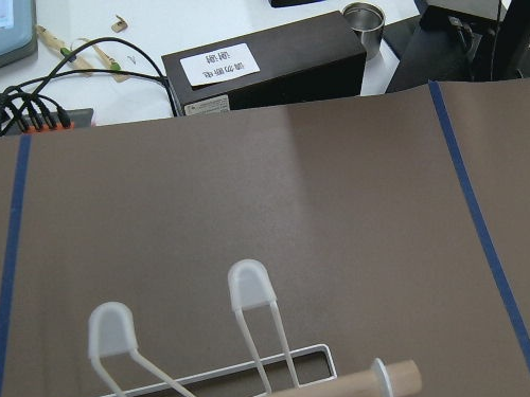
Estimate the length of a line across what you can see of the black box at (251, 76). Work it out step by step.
Actual span ≈ 22.5 cm
Edges: (174, 97), (363, 48)
Apparent span = sqrt((363 - 174)^2 + (97 - 48)^2) = 195 px
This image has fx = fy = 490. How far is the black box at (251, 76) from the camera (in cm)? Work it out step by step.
Distance from the camera = focal length * actual span / apparent span = 490 * 22.5 / 195 = 56.5 cm
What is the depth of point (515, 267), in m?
0.41
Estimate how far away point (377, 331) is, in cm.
38.6
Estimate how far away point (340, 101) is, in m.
0.49
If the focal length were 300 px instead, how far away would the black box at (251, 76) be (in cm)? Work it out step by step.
Distance from the camera = focal length * actual span / apparent span = 300 * 22.5 / 195 = 34.6 cm
